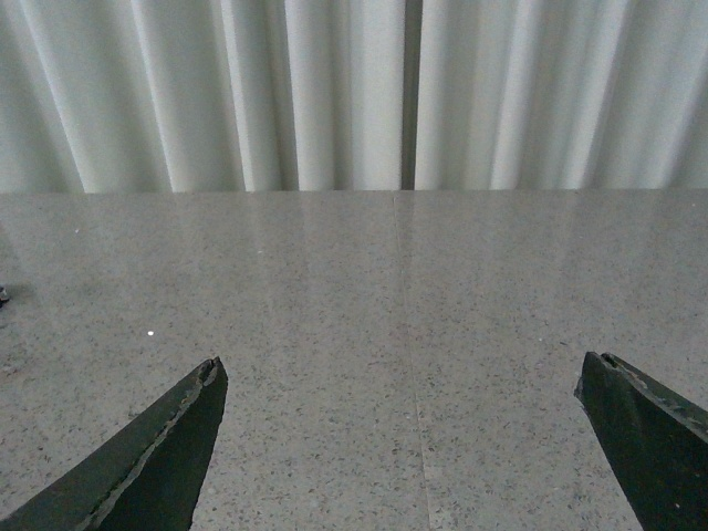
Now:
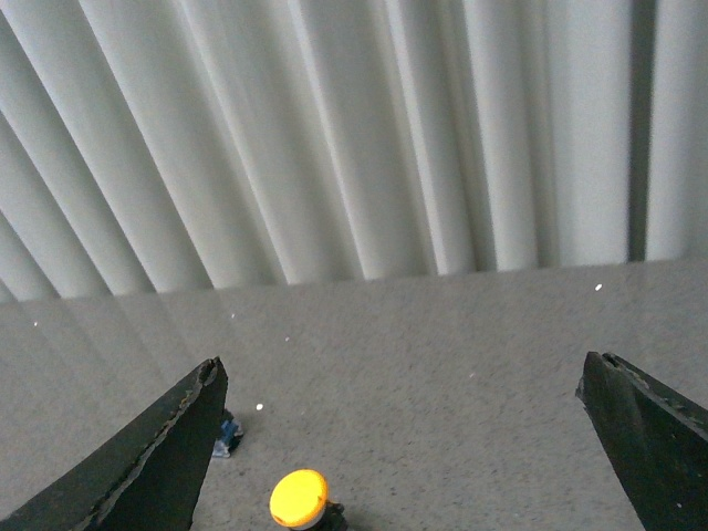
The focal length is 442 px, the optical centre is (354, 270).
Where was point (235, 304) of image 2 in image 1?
[14, 205]
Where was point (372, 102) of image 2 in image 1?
[189, 4]
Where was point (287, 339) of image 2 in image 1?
[76, 231]
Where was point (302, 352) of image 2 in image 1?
[93, 240]
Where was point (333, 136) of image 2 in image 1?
[146, 29]
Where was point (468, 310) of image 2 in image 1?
[267, 214]
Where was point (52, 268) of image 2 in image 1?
out of view
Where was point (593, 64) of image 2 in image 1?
[380, 9]
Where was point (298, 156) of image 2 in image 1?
[105, 47]
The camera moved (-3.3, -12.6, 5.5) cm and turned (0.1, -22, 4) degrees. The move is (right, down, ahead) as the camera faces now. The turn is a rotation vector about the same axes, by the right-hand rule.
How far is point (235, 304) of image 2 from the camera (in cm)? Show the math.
Same point in image 1: (14, 205)
Lens distortion: small
With the camera's turn undone = (14, 205) rotated by (-0.1, 22, -4) degrees = (228, 232)
Disparity in y = 232 - 304 = -72 px
Pixels from centre = 232 - 270 = -38 px
Depth = (focal length * move down - pixels from centre * move ahead) / disparity = (442 * (-12.6) - (-38) * 5.5) / (-72) = (-5569.2 - (-209)) / (-72) = -5360.2 / (-72) = 74.4 cm
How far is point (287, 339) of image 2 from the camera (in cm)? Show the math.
Same point in image 1: (76, 231)
Lens distortion: small
With the camera's turn undone = (76, 231) rotated by (-0.1, 22, -4) degrees = (273, 249)
Disparity in y = 249 - 339 = -90 px
Pixels from centre = 249 - 270 = -21 px
Depth = (focal length * move down - pixels from centre * move ahead) / disparity = (442 * (-12.6) - (-21) * 5.5) / (-90) = (-5569.2 - (-115.5)) / (-90) = -5453.7 / (-90) = 60.6 cm
